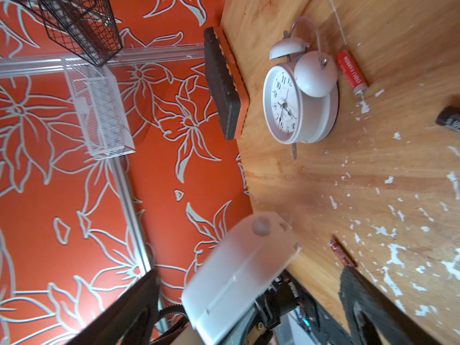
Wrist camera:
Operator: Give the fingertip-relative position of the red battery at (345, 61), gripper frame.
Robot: Right 4 inches, up 4 inches, forward 7 inches
